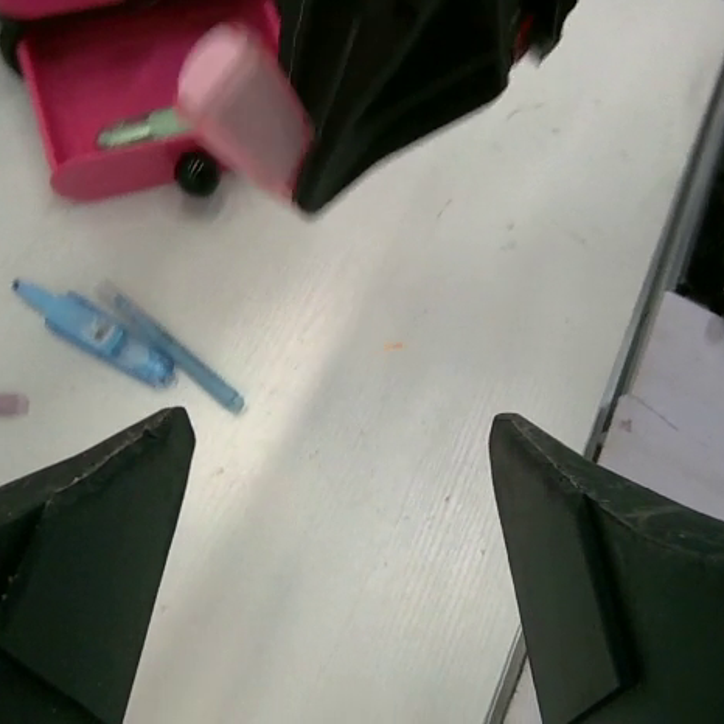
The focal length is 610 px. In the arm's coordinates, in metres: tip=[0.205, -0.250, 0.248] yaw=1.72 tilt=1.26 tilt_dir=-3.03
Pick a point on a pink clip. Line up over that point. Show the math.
Pink clip: pixel (244, 106)
Going straight down, the gripper lands at: (305, 525)
Gap right in the picture ≈ -0.027 m
Gap up in the picture ≈ 0.075 m
Picture right, in the arm's axes = (cos(yaw), sin(yaw)) = (cos(1.72), sin(1.72)) = (-0.149, 0.989)
Picture up, in the arm's axes = (-sin(yaw), cos(yaw)) = (-0.989, -0.149)
Move = gap right × picture right + gap up × picture up = -0.027 × (-0.149, 0.989) + 0.075 × (-0.989, -0.149) = (-0.070, -0.038) m
Goal = tip + move = (0.205, -0.250) + (-0.070, -0.038) = (0.135, -0.288) m
Distance to move = √((-0.070)² + (-0.038)²) = 0.080 m
Lined up before the move (within 0.02 m)? 0.080 ≥ 0.02, so no
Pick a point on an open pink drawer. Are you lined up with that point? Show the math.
Open pink drawer: pixel (107, 72)
Going straight down, the gripper lands at: (305, 525)
Gap right in the picture ≈ -0.154 m
Gap up in the picture ≈ 0.308 m
Picture right, in the arm's axes = (cos(yaw), sin(yaw)) = (cos(1.72), sin(1.72)) = (-0.149, 0.989)
Picture up, in the arm's axes = (-sin(yaw), cos(yaw)) = (-0.989, -0.149)
Move = gap right × picture right + gap up × picture up = -0.154 × (-0.149, 0.989) + 0.308 × (-0.989, -0.149) = (-0.282, -0.198) m
Goal = tip + move = (0.205, -0.250) + (-0.282, -0.198) = (-0.077, -0.448) m
Distance to move = √((-0.282)² + (-0.198)²) = 0.345 m
Lined up (within 0.02 m)? 0.345 ≥ 0.02, so no
